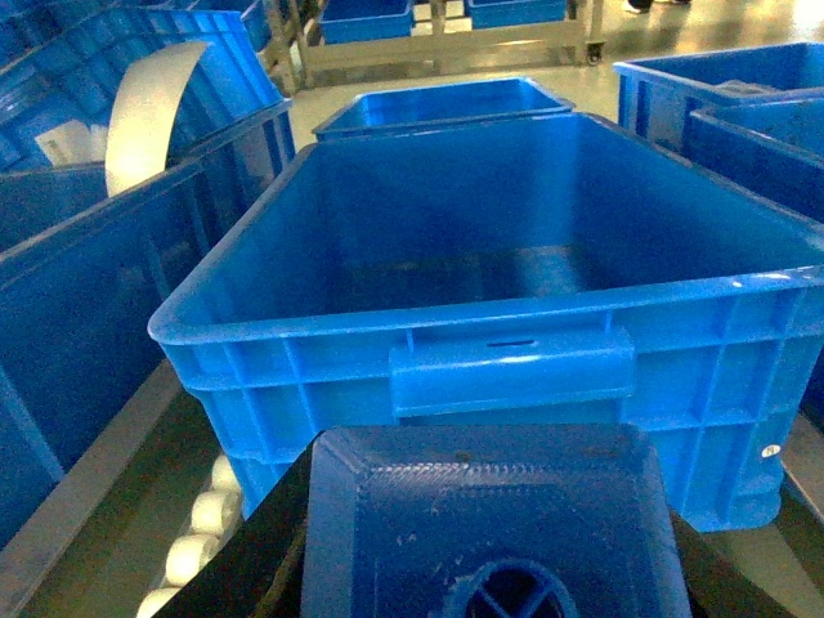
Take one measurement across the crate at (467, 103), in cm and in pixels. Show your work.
Real span ≈ 32.4 cm
Edge pixels: (328, 119), (555, 94)
Apparent span = √((555 − 328)² + (119 − 94)²) = 228 px
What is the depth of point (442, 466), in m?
0.06
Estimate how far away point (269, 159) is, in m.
0.90
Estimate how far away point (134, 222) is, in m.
0.47
